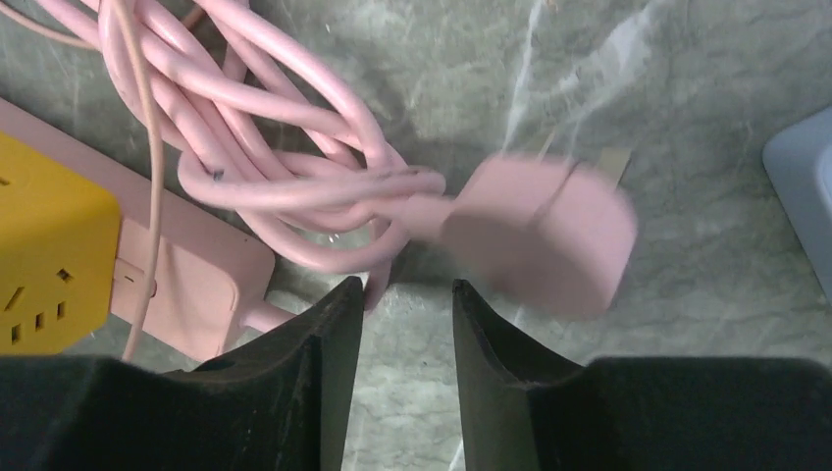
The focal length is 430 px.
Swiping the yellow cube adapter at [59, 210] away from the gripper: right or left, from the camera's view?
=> left
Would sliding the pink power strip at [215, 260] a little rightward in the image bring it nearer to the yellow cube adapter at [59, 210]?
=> no
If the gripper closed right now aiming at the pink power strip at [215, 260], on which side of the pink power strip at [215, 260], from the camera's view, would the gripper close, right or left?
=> right
